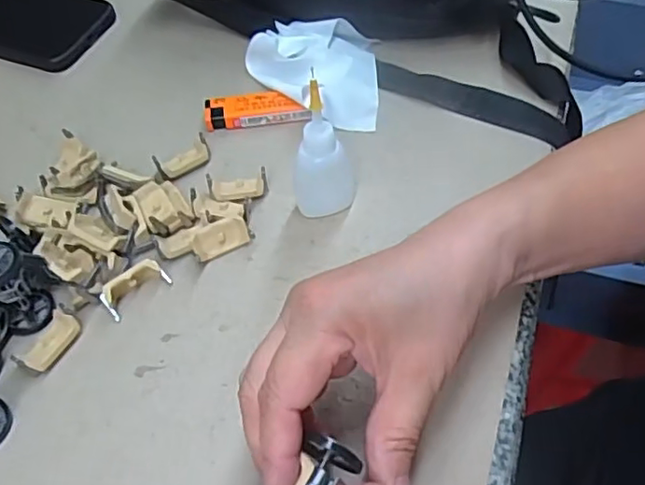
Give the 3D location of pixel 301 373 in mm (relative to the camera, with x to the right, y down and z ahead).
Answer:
(-7, 47, 218)

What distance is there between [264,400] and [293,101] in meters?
0.237

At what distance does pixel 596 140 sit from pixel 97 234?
10.88 inches

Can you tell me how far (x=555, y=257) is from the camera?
279mm

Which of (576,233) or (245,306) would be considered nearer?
(576,233)

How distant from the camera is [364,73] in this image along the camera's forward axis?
0.430 m

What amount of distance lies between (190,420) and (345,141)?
7.87 inches

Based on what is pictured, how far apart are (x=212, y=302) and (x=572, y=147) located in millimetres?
210

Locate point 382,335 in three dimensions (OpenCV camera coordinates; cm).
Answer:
(2.3, 3.5, 22.5)

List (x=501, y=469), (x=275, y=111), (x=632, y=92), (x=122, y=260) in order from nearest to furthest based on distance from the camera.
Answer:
1. (x=501, y=469)
2. (x=122, y=260)
3. (x=275, y=111)
4. (x=632, y=92)

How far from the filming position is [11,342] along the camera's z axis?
12.88 inches

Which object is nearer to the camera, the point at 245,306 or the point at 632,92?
the point at 245,306

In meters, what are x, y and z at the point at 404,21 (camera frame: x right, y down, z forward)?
(0.059, -0.160, 0.431)

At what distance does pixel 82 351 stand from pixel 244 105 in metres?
0.188

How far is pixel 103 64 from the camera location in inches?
18.29

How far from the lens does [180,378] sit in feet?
1.018

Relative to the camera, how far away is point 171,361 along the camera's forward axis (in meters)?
0.316

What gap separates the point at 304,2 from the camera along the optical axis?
42.8cm

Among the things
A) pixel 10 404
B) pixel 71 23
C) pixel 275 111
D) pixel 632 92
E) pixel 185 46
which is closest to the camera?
pixel 10 404

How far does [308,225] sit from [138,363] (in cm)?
12.1

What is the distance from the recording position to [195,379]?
0.310 meters

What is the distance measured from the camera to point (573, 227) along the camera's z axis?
275mm

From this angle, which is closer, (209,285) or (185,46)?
(209,285)
